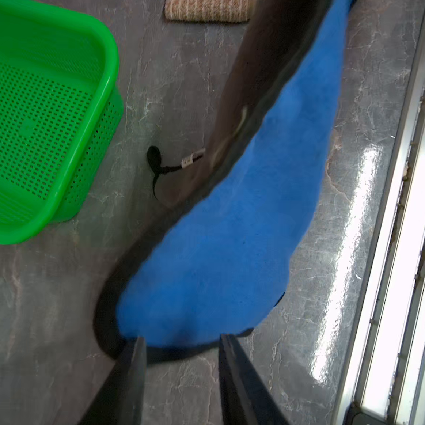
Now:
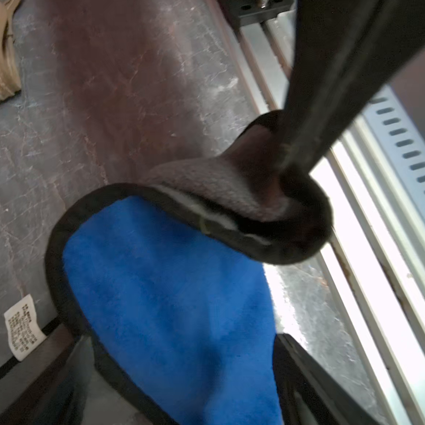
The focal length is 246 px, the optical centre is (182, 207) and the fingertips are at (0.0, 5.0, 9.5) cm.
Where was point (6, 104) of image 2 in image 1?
[239, 25]
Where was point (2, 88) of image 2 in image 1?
[244, 15]
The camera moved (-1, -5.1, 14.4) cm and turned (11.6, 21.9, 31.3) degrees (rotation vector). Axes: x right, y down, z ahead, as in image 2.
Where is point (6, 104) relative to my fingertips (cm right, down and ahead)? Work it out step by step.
In image 1: (239, 25)
Lens distortion: small, but non-square pixels can throw off triangulation
Depth ≈ 22.6 cm
Right of the camera ≈ -16.3 cm
Down from the camera ≈ -8.9 cm
From the fingertips = (right, down, depth) − fingertips = (-16.3, -8.9, 22.6) − (0.0, 5.0, 9.5) = (-16.3, -13.9, 13.1) cm
Between the fingers? no
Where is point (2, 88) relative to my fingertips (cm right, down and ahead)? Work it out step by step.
In image 1: (244, 15)
Lens distortion: small, but non-square pixels can throw off triangulation
Depth ≈ 21.2 cm
Right of the camera ≈ -15.6 cm
Down from the camera ≈ -9.6 cm
From the fingertips = (right, down, depth) − fingertips = (-15.6, -9.6, 21.2) − (0.0, 5.0, 9.5) = (-15.6, -14.6, 11.7) cm
Between the fingers? no
